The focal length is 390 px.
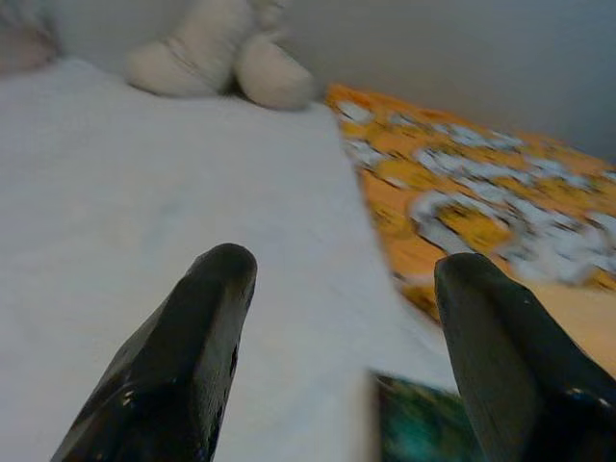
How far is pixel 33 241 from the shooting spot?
0.377 meters

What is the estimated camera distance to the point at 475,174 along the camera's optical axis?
0.762 metres

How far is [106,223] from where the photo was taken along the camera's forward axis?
423 mm

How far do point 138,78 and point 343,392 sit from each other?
0.860m

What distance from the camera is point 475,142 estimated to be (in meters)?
0.956

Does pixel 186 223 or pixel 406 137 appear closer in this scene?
pixel 186 223

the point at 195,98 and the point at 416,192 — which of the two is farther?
the point at 195,98

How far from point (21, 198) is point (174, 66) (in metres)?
0.565

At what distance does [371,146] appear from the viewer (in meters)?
0.800

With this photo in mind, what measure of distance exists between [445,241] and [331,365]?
0.855 feet

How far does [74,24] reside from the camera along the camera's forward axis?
99.7 centimetres

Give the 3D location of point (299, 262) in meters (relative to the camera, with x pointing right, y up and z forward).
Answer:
(-0.013, -0.035, 0.430)

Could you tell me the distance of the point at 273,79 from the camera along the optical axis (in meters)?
0.906

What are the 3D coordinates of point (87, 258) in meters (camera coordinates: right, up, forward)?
(-0.215, -0.027, 0.371)

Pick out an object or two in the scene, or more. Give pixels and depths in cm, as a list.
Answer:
- book [423, 427]: 26.3 cm

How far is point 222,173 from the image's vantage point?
58.5 centimetres

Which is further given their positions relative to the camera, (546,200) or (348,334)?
(546,200)

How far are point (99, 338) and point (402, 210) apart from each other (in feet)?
1.343
